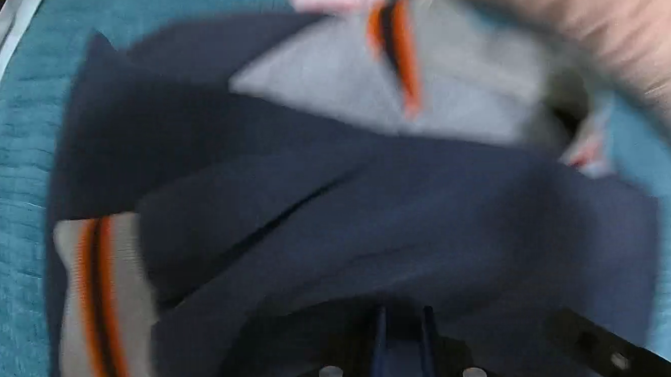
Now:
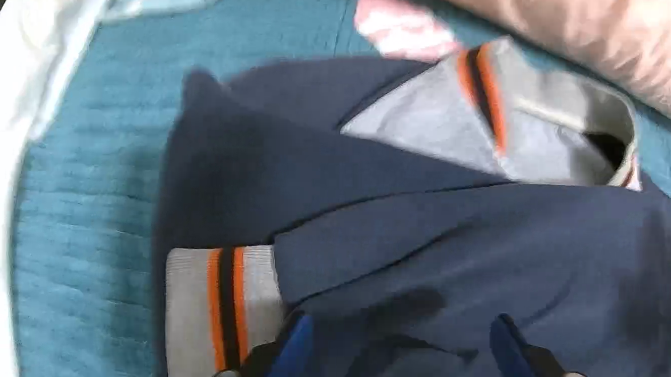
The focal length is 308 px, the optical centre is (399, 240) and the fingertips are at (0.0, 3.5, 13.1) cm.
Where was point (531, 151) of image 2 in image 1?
[462, 119]
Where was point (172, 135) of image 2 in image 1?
[66, 102]
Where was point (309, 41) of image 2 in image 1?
out of view
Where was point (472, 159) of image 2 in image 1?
[373, 117]
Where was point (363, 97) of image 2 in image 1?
[256, 52]
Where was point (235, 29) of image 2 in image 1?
out of view
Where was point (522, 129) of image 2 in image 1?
[452, 94]
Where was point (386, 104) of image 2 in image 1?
[278, 58]
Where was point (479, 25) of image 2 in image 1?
out of view
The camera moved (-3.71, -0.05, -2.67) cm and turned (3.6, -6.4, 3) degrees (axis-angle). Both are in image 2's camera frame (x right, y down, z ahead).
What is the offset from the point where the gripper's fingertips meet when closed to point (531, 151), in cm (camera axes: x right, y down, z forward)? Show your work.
Same point in image 1: (462, 119)
Lens distortion: too large to triangulate
Depth ≈ 18.1 cm
Right of the camera ≈ 8.5 cm
Down from the camera ≈ -5.8 cm
From the fingertips = (right, down, depth) - fingertips = (8.5, -5.8, 18.1) - (0.0, 3.5, 13.1) = (8.5, -9.3, 5.0) cm
If I closed now, would that point be between the fingertips? no
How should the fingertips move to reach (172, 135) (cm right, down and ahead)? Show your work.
Same point in image 1: (66, 102)
Lens distortion: too large to triangulate
Depth ≈ 12.3 cm
Right of the camera ≈ -12.1 cm
Down from the camera ≈ -5.6 cm
From the fingertips = (right, down, depth) - fingertips = (-12.1, -5.6, 12.3) - (0.0, 3.5, 13.1) = (-12.1, -9.1, -0.8) cm
If I closed now, would that point be between the fingertips? no
